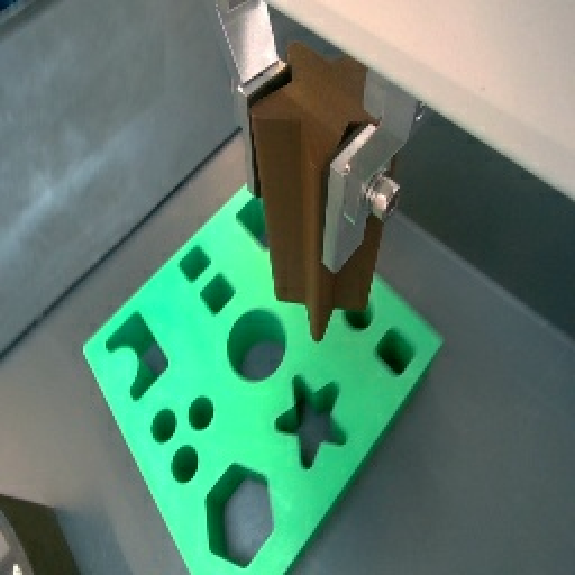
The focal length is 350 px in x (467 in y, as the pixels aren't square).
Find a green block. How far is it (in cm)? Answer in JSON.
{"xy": [183, 380], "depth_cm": 30.1}
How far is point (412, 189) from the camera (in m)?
0.377
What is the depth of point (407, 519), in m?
0.282
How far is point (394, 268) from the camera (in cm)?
37.7
